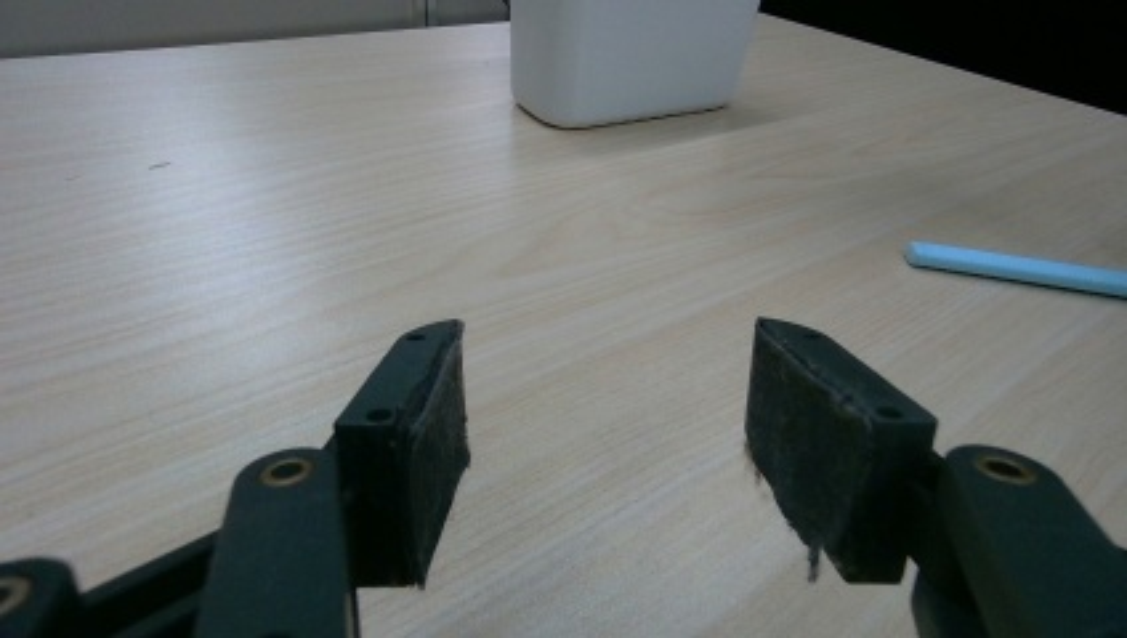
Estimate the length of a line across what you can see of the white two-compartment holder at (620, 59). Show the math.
Real span ~ 14.4 cm
Edges: (511, 63), (742, 63)
Apparent span = 742 - 511 = 231 px
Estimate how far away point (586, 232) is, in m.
0.245
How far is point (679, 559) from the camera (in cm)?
13.4
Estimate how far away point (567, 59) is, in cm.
30.4
